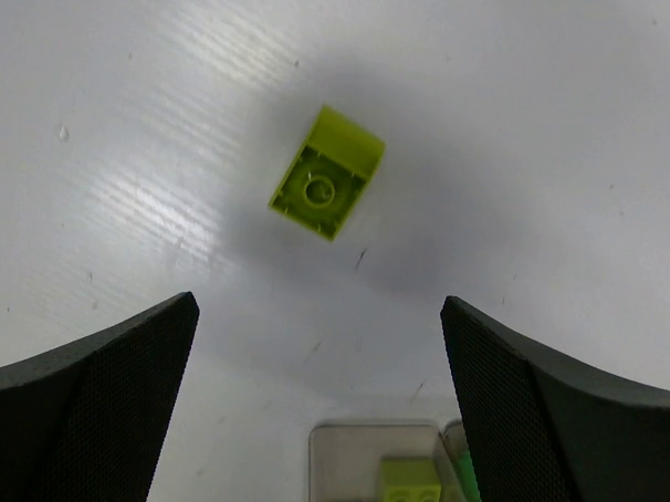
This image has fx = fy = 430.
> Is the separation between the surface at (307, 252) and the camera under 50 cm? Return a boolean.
True
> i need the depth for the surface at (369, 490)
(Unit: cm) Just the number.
26.0
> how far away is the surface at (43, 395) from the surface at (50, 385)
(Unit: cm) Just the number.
0.2
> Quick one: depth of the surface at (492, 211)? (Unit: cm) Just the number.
20.8
